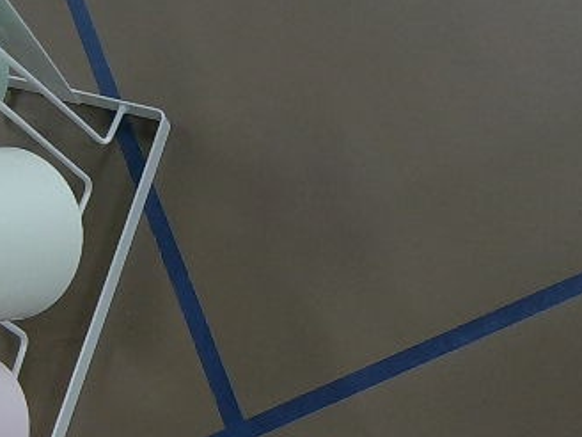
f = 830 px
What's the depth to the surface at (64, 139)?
roughly 46.8 centimetres
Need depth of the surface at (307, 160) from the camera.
roughly 45.0 centimetres
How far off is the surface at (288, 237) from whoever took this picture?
roughly 43.7 centimetres
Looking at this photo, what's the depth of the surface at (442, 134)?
roughly 44.8 centimetres
